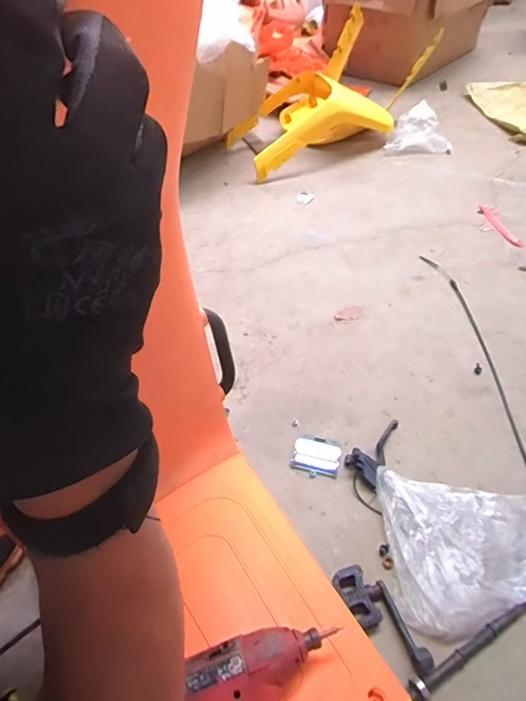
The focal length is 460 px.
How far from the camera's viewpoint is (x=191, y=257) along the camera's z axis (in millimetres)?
1306

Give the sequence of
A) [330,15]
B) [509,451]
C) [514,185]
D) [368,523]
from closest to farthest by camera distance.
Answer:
[368,523], [509,451], [514,185], [330,15]

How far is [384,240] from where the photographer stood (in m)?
1.358

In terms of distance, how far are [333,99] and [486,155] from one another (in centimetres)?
65.0

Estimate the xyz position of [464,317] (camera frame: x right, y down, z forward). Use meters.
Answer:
(0.498, -0.082, 1.131)

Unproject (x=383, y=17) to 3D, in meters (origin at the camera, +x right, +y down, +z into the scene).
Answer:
(0.551, -1.520, 2.084)

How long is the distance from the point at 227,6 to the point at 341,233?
0.871 meters

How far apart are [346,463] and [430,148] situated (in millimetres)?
1413

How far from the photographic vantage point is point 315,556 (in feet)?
2.429

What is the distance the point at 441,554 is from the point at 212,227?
1.051m

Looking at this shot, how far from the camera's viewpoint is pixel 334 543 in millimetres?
778

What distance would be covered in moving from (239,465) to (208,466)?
0.043 metres

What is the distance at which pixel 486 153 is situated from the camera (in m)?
1.773

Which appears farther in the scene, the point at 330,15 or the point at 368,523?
the point at 330,15

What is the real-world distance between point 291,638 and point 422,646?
356mm

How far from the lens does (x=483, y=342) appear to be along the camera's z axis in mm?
1070

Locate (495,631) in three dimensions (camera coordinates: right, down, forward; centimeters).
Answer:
(33.6, 40.7, 66.1)

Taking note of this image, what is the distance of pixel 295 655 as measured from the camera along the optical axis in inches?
16.55

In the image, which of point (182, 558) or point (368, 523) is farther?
point (368, 523)

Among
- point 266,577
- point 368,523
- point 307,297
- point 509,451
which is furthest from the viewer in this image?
point 307,297

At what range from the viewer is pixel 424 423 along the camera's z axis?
3.062ft

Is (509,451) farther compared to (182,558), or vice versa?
(509,451)

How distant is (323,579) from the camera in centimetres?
53.9
